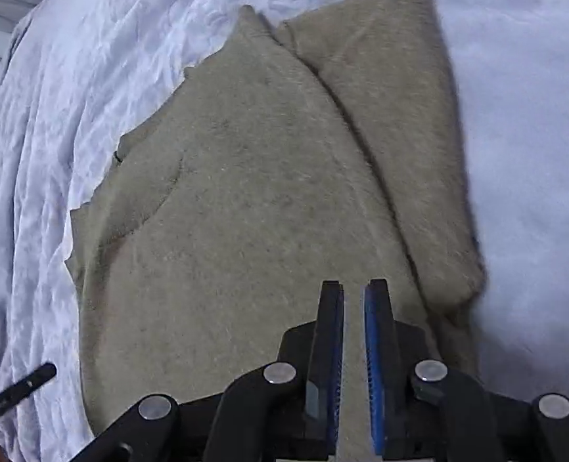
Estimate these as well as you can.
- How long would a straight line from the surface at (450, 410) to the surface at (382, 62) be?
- 6.9 inches
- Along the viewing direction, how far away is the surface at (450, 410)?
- 2.5 inches
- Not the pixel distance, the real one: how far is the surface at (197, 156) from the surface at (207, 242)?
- 2.6 inches
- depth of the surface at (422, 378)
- 2.9 inches
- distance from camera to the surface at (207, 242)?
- 10.5 inches
